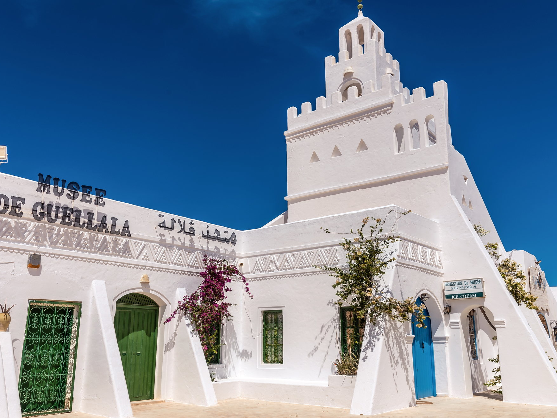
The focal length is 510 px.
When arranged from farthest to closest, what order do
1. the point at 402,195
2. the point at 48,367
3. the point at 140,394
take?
the point at 402,195 > the point at 140,394 > the point at 48,367

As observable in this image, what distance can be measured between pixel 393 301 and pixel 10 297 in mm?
7615

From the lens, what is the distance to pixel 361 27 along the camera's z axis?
17598mm

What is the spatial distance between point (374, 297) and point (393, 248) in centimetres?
134

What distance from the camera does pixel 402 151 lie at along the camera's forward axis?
48.8 feet

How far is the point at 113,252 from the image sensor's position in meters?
11.3

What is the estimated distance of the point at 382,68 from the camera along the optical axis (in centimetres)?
1706

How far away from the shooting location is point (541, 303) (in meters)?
19.7

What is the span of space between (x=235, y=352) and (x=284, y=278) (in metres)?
2.42

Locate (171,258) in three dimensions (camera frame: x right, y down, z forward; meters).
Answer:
(-2.65, 1.22, 12.53)

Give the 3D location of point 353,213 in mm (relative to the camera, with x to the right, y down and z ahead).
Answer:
(1879, 115, 12603)

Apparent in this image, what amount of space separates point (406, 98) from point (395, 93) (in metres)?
0.40

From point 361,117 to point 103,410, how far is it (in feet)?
35.9

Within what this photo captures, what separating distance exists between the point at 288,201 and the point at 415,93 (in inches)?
211

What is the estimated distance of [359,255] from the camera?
37.9 ft

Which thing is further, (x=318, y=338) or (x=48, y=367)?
(x=318, y=338)

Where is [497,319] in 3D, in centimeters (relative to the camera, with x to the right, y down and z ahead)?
(518, 261, 1190)

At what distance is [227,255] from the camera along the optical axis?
14132 mm

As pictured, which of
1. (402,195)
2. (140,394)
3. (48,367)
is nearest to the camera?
(48,367)

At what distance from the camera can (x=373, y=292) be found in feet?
36.6

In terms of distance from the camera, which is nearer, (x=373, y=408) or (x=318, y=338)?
(x=373, y=408)

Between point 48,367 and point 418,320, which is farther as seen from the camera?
point 418,320

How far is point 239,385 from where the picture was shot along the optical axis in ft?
41.8
